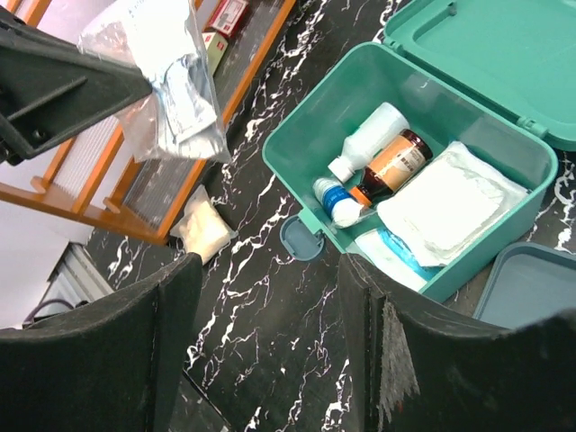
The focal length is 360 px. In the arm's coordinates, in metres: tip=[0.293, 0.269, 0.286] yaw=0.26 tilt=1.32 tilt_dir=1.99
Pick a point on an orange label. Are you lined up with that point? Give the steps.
Orange label: at (396, 162)
Going straight down, the gripper lands at: (414, 321)
Offset right in the picture ≈ 0.017 m, ignoring height (the point only appears left of the landing spot because of the viewpoint)
Offset up in the picture ≈ 0.156 m
Picture right, in the arm's axes = (cos(yaw), sin(yaw)) = (cos(0.26), sin(0.26)) = (0.966, 0.257)
Picture up, in the arm's axes = (-sin(yaw), cos(yaw)) = (-0.257, 0.966)
Move = offset right · picture right + offset up · picture up = 0.017 · (0.966, 0.257) + 0.156 · (-0.257, 0.966) = (-0.024, 0.155) m
New position = tip + move = (0.293, 0.269) + (-0.024, 0.155) = (0.269, 0.424) m
Distance to move = √((-0.024)² + 0.155²) = 0.157 m
Lined up (within 0.02 m)? 0.157 ≥ 0.02, so no
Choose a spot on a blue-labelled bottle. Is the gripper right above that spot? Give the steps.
Blue-labelled bottle: at (337, 200)
Going straight down, the gripper lands at: (414, 321)
Offset right in the picture ≈ -0.043 m
Offset up in the picture ≈ 0.117 m
Picture right, in the arm's axes = (cos(yaw), sin(yaw)) = (cos(0.26), sin(0.26)) = (0.966, 0.257)
Picture up, in the arm's axes = (-sin(yaw), cos(yaw)) = (-0.257, 0.966)
Move = offset right · picture right + offset up · picture up = -0.043 · (0.966, 0.257) + 0.117 · (-0.257, 0.966) = (-0.072, 0.102) m
New position = tip + move = (0.293, 0.269) + (-0.072, 0.102) = (0.221, 0.371) m
Distance to move = √((-0.072)² + 0.102²) = 0.125 m
Lined up (within 0.02 m)? 0.125 ≥ 0.02, so no
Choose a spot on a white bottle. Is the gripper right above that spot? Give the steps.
White bottle: at (369, 135)
Going straight down, the gripper lands at: (414, 321)
Offset right in the picture ≈ -0.008 m
Offset up in the picture ≈ 0.199 m
Picture right, in the arm's axes = (cos(yaw), sin(yaw)) = (cos(0.26), sin(0.26)) = (0.966, 0.257)
Picture up, in the arm's axes = (-sin(yaw), cos(yaw)) = (-0.257, 0.966)
Move = offset right · picture right + offset up · picture up = -0.008 · (0.966, 0.257) + 0.199 · (-0.257, 0.966) = (-0.059, 0.190) m
New position = tip + move = (0.293, 0.269) + (-0.059, 0.190) = (0.234, 0.459) m
Distance to move = √((-0.059)² + 0.190²) = 0.199 m
Lined up (within 0.02 m)? 0.199 ≥ 0.02, so no
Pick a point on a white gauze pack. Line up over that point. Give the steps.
White gauze pack: at (441, 202)
Going straight down, the gripper lands at: (414, 321)
Offset right in the picture ≈ 0.053 m
Offset up in the picture ≈ 0.097 m
Picture right, in the arm's axes = (cos(yaw), sin(yaw)) = (cos(0.26), sin(0.26)) = (0.966, 0.257)
Picture up, in the arm's axes = (-sin(yaw), cos(yaw)) = (-0.257, 0.966)
Move = offset right · picture right + offset up · picture up = 0.053 · (0.966, 0.257) + 0.097 · (-0.257, 0.966) = (0.026, 0.107) m
New position = tip + move = (0.293, 0.269) + (0.026, 0.107) = (0.319, 0.376) m
Distance to move = √(0.026² + 0.107²) = 0.110 m
Lined up before the move (within 0.02 m)? 0.110 ≥ 0.02, so no
